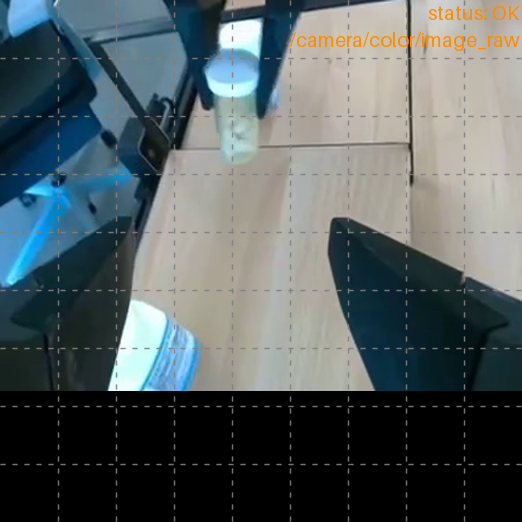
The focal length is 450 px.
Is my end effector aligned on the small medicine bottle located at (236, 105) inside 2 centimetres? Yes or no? yes
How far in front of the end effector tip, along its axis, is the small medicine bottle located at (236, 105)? 12.2 centimetres
